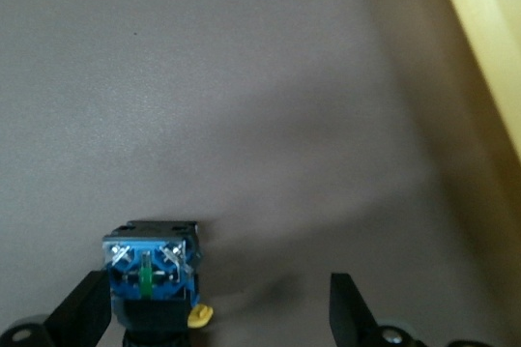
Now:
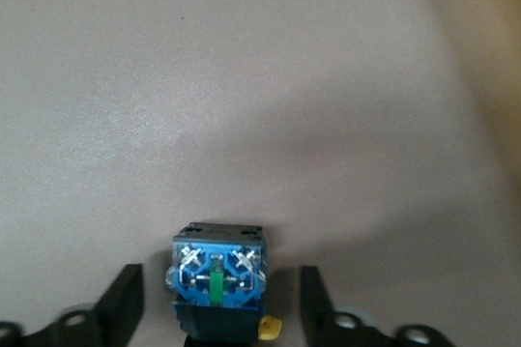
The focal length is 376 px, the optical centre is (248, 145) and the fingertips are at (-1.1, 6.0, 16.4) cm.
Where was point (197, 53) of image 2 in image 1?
[150, 68]
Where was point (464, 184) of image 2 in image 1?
[396, 183]
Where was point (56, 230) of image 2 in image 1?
[16, 238]
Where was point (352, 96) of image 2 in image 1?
[295, 108]
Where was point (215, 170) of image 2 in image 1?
[168, 179]
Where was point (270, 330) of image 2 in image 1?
[199, 317]
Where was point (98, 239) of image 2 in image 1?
[58, 245]
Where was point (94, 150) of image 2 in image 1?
[52, 161]
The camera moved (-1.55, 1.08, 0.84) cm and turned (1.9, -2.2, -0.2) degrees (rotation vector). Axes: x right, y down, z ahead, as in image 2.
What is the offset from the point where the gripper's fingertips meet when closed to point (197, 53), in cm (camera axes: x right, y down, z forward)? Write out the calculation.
Same point in image 1: (150, 68)
Lens distortion: small
Corrected for the turn = (150, 68) rotated by (-1.9, 2.2, 0.2) degrees = (166, 81)
Shift in x = 166 - 197 = -31 px
Pixels from centre = 166 - 248 = -82 px
Depth = (focal length * move right - pixels from centre * move ahead) / shift = (376 * (-1.55) - (-82) * 0.84) / (-31) = (-582.8 - (-68.88)) / (-31) = -513.92 / (-31) = 16.6 cm
Right of the camera = (x - centre x) * depth / focal length = (197 - 248) * 16.6 / 376 = -2.3 cm
Down from the camera = (y - centre y) * depth / focal length = (53 - 145) * 16.6 / 376 = -4.1 cm
From the fingertips = (right, down, depth) - fingertips = (-2.3, -4.1, 16.6) - (-1.1, 6.0, 16.4) = (-1.2, -10.1, 0.2) cm
Between the fingers? no
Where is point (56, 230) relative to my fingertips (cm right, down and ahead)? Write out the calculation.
Same point in image 1: (16, 238)
Lens distortion: small
Corrected for the turn = (16, 238) rotated by (-1.9, 2.2, 0.2) degrees = (33, 248)
Shift in x = 33 - 56 = -23 px
Pixels from centre = 33 - 248 = -215 px
Depth = (focal length * move right - pixels from centre * move ahead) / shift = (376 * (-1.55) - (-215) * 0.84) / (-23) = (-582.8 - (-180.6)) / (-23) = -402.2 / (-23) = 17.5 cm
Right of the camera: about -9.1 cm
Down from the camera: about 4.0 cm
From the fingertips = (right, down, depth) - fingertips = (-9.1, 4.0, 17.5) - (-1.1, 6.0, 16.4) = (-8.0, -2.0, 1.1) cm
Between the fingers? no
